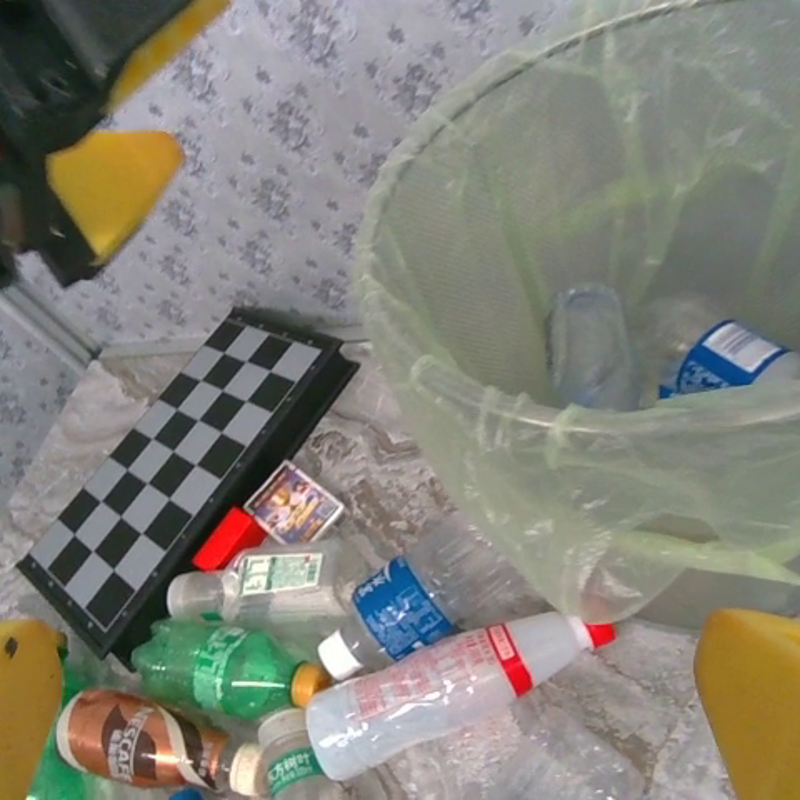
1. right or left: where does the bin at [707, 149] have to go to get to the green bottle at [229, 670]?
Left.
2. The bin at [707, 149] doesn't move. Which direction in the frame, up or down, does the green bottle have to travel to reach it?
Up.
